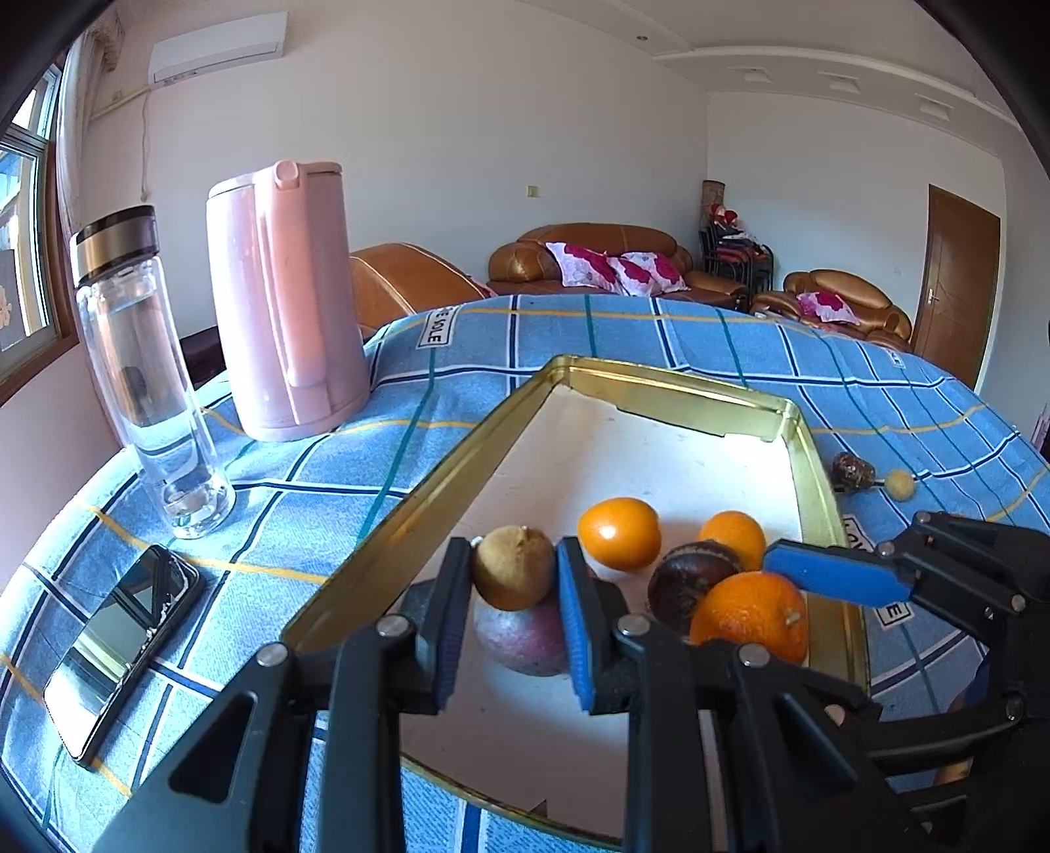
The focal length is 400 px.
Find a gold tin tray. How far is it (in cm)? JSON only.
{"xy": [388, 561], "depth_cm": 15.9}
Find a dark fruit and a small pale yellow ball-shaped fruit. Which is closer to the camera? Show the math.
Dark fruit: at (694, 567), depth ≈ 14.3 cm
Small pale yellow ball-shaped fruit: at (512, 558), depth ≈ 10.8 cm
Depths: 10.8 < 14.3
Closer to the camera: small pale yellow ball-shaped fruit
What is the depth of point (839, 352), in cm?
36.2
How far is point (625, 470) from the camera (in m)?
0.254
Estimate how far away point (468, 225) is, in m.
2.338
